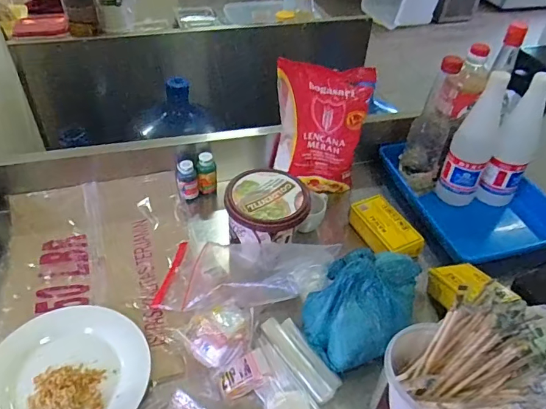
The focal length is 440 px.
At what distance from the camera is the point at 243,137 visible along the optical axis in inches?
46.74

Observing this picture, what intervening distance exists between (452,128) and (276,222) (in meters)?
0.384

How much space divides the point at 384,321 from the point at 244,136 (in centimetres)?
73.5

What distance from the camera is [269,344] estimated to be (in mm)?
586

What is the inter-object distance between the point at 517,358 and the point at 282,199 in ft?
1.118

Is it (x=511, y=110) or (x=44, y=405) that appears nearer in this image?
(x=44, y=405)

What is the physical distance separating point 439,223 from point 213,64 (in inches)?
33.84

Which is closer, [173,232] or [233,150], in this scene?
[173,232]

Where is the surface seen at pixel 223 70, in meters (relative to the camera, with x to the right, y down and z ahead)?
(-0.155, -0.420, 1.391)

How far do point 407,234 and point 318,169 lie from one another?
19.4cm

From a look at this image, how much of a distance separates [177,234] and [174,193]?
8.1cm

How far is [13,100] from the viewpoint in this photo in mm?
999

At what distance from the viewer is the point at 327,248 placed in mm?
586

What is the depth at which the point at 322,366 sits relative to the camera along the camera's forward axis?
582mm

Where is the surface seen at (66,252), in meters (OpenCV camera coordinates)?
(-0.326, 0.076, 0.700)

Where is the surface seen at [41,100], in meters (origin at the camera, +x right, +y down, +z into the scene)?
(-0.629, -0.282, 1.206)

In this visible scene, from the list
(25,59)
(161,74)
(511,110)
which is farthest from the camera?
(161,74)

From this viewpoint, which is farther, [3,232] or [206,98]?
[206,98]

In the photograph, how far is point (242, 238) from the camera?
2.120 feet

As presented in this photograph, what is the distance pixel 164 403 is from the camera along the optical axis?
52.9 centimetres

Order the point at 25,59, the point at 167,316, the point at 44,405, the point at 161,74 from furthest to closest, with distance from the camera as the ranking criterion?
the point at 161,74, the point at 25,59, the point at 167,316, the point at 44,405

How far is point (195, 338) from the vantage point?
55.7 centimetres

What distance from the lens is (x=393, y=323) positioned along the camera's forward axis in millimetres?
564
